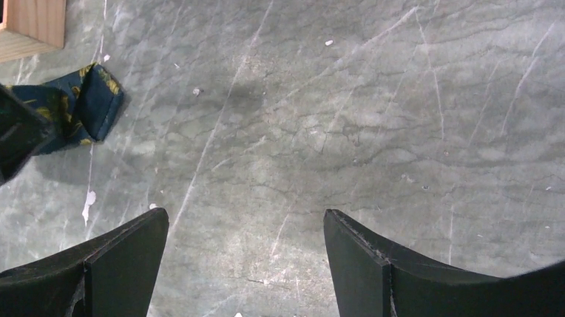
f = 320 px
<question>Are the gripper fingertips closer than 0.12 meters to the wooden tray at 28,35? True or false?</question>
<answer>False.</answer>
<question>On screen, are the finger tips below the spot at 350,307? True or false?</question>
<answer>False.</answer>
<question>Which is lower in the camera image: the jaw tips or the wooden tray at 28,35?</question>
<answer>The jaw tips.</answer>
